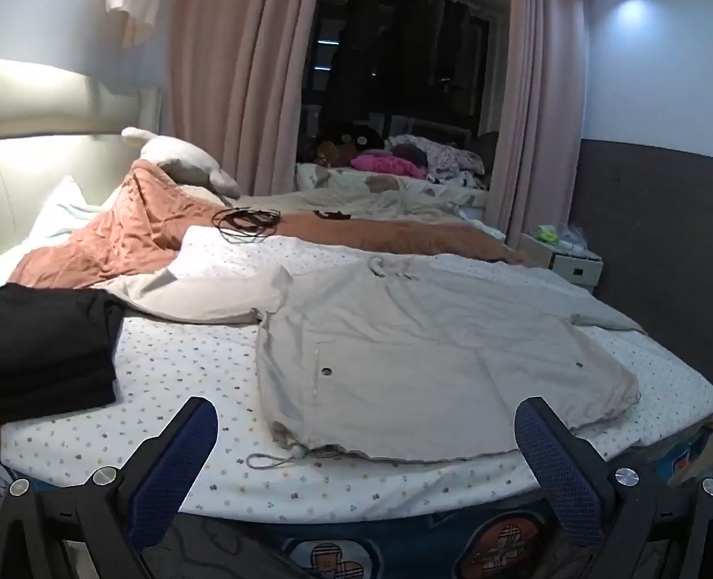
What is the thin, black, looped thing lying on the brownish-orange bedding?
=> It looks like a coiled black cable.
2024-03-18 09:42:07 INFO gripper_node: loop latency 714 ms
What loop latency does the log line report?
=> 714 ms
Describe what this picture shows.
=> A beige long-sleeved garment is spread out between two gripper fingers, with a stack of folded black fabric to its left and pink curtains behind.
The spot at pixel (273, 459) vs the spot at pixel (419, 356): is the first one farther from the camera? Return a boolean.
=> False
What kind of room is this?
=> A bedroom
